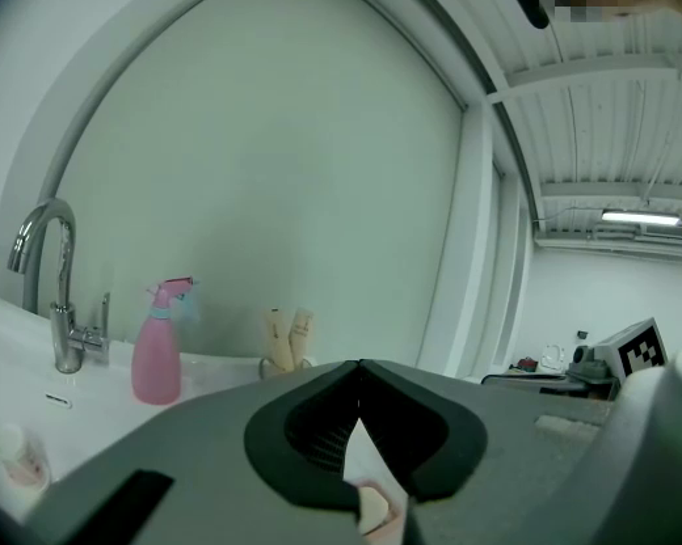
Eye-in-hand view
Of the surface at [535, 164] and the surface at [341, 279], the camera is farther from the surface at [535, 164].
Of the surface at [234, 321] and the surface at [240, 379], the camera is farther from the surface at [234, 321].
Of the surface at [205, 256] and the surface at [419, 316], the camera is farther from the surface at [419, 316].
The camera is separated from the surface at [455, 252] by 102.2 cm.
The distance separating the surface at [240, 379] and the surface at [535, 164] is roughly 273.1 cm.
